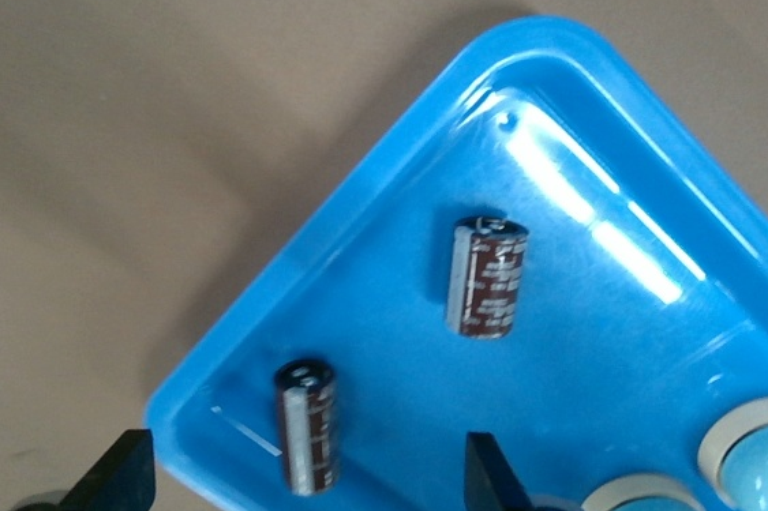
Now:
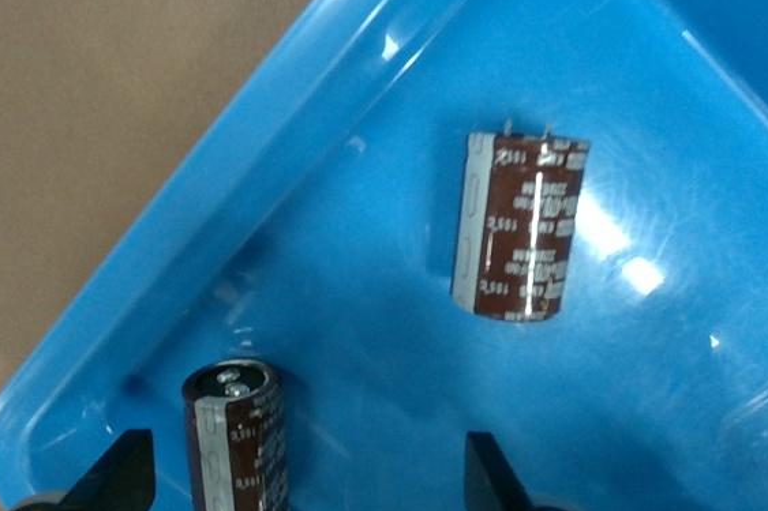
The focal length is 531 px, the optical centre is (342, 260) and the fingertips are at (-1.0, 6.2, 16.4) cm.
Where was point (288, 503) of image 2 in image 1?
[338, 450]
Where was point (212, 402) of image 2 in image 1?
[296, 391]
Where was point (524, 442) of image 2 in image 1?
[490, 407]
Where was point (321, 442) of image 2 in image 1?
[359, 410]
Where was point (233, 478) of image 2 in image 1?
[309, 437]
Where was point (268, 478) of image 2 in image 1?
[329, 436]
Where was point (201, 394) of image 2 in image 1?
[288, 385]
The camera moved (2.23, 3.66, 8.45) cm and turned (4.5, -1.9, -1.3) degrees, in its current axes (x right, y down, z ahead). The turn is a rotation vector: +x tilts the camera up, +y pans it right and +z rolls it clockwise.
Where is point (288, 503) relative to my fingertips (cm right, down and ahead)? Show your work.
Match in image 1: (338, 450)
Lens distortion: small
With the camera's turn undone = (338, 450) rotated by (-4.5, 1.9, 1.3) degrees = (351, 499)
Disparity in x = 351 - 288 = 63 px
Pixels from centre = 351 - 342 = 9 px
Depth = (focal length × move right - pixels from centre × move ahead) / disparity = (531 × 2.23 - 9 × 8.45) / 63 = (1184.13 - 76.05) / 63 = 1108.08 / 63 = 17.6 cm
Right of the camera = (x - centre x) × depth / focal length = (288 - 342) × 17.6 / 531 = -1.8 cm
Down from the camera = (y - centre y) × depth / focal length = (503 - 260) × 17.6 / 531 = 8.1 cm
Offset = (right, down, depth) - fingertips = (-1.8, 8.1, 17.6) - (-1.0, 6.2, 16.4) = (-0.8, 1.9, 1.2) cm
Between the fingers? no
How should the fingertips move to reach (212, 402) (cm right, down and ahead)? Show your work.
Match in image 1: (296, 391)
Lens distortion: small
With the camera's turn undone = (296, 391) rotated by (-4.5, 1.9, 1.3) degrees = (309, 435)
Disparity in x = 309 - 212 = 97 px
Pixels from centre = 309 - 342 = -33 px
Depth = (focal length × move right - pixels from centre × move ahead) / disparity = (531 × 2.23 - (-33) × 8.45) / 97 = (1184.13 - (-278.85)) / 97 = 1462.98 / 97 = 15.1 cm
Right of the camera = (x - centre x) × depth / focal length = (212 - 342) × 15.1 / 531 = -3.7 cm
Down from the camera = (y - centre y) × depth / focal length = (402 - 260) × 15.1 / 531 = 4.0 cm
Offset = (right, down, depth) - fingertips = (-3.7, 4.0, 15.1) - (-1.0, 6.2, 16.4) = (-2.7, -2.2, -1.3) cm
Between the fingers? no
